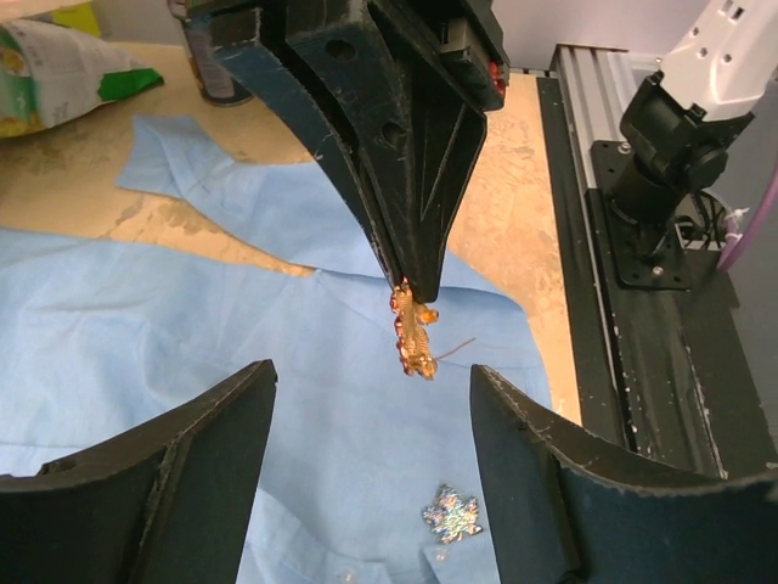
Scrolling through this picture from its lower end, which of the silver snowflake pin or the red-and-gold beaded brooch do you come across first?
the silver snowflake pin
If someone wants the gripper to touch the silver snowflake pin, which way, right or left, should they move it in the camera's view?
right
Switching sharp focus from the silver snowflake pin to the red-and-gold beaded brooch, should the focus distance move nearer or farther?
nearer
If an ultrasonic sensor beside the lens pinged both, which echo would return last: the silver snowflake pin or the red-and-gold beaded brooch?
the silver snowflake pin
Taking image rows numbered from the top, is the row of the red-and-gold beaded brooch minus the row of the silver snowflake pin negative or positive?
negative
